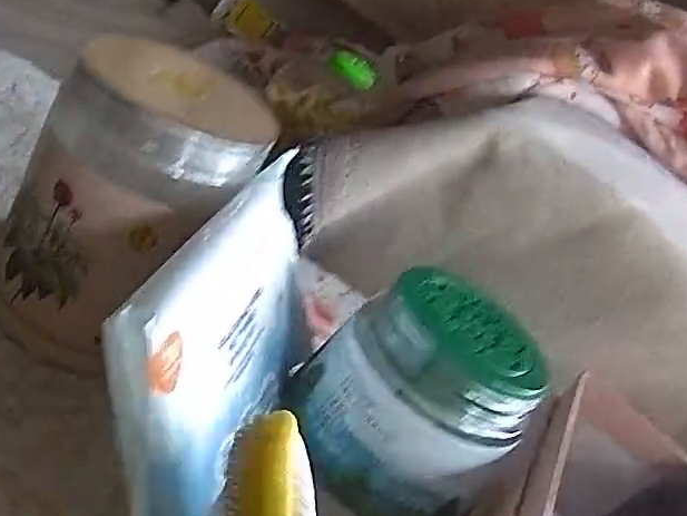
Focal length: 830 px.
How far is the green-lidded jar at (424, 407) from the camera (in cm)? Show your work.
True span ~ 7.3 cm
Opposite edges: (339, 331), (497, 472)
Span in the image = sqrt((497 - 339)**2 + (472 - 331)**2) = 212 px
Distance from the camera = focal length * true span / span in the image = 830 * 7.3 / 212 = 28.6 cm
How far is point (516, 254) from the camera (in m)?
0.39
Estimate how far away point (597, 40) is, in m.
0.55
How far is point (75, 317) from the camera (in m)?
0.27
